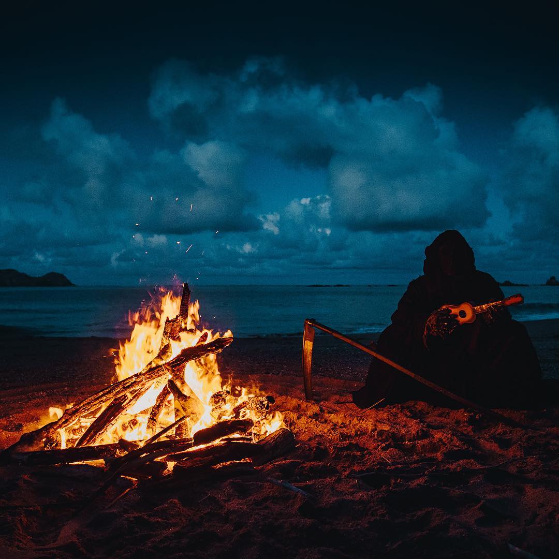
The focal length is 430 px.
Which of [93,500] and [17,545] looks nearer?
[17,545]

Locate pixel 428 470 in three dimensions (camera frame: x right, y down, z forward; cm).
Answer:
(134, 172, 390)

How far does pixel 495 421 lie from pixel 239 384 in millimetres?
4211

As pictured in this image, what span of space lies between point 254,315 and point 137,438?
113 ft

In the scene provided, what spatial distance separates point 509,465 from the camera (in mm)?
4055

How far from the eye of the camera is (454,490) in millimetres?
3445

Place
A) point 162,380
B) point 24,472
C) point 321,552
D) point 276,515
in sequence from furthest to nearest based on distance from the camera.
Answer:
point 162,380, point 24,472, point 276,515, point 321,552

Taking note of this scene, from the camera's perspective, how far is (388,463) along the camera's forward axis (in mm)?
4105

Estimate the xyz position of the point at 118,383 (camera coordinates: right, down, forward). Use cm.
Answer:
(-183, 118, 493)

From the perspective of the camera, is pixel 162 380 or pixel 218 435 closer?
pixel 218 435

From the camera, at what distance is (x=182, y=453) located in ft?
13.2

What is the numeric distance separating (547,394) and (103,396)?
5562 mm

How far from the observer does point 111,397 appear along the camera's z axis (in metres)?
4.87

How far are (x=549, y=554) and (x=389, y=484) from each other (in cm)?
124

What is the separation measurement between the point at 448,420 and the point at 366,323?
26.1 m

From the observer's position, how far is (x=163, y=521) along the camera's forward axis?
123 inches

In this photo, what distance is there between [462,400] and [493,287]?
1.88 m

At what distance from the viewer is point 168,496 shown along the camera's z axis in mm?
3566

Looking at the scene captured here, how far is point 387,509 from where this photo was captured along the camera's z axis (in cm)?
316

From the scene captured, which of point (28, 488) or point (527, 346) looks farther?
point (527, 346)

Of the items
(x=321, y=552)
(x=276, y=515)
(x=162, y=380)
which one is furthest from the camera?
(x=162, y=380)

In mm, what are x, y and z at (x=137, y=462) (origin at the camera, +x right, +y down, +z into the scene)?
(-1233, 1588, 3764)

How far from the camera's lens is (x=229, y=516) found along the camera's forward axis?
316cm
